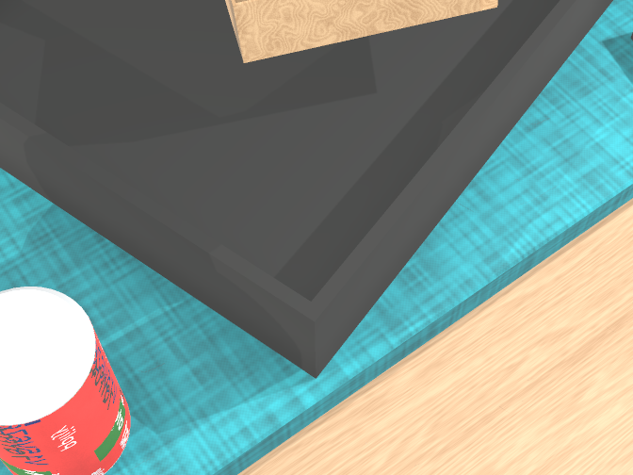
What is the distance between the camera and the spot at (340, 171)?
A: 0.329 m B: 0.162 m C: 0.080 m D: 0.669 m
D
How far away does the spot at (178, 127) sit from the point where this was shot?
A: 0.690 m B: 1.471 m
A
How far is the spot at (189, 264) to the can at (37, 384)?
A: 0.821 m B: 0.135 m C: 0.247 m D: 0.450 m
B
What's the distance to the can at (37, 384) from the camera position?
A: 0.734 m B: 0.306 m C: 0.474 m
C
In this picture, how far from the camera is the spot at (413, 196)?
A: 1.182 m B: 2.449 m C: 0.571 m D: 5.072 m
C
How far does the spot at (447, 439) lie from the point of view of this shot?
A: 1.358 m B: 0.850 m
A
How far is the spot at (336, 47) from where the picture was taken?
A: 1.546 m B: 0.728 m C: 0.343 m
B
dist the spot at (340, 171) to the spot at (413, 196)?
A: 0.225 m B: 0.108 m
B
